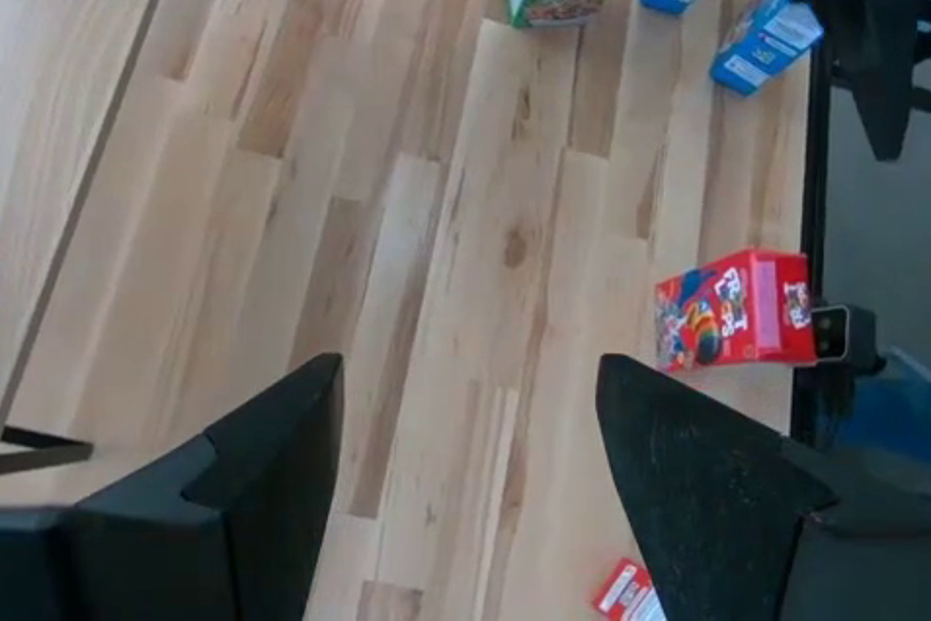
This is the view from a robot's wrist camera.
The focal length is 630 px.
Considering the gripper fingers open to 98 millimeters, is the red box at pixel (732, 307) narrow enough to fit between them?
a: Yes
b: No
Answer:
a: Yes
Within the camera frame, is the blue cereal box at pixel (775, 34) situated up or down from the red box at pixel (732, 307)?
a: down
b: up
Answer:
b: up
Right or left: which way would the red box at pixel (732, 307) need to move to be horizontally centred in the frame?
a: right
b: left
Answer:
b: left
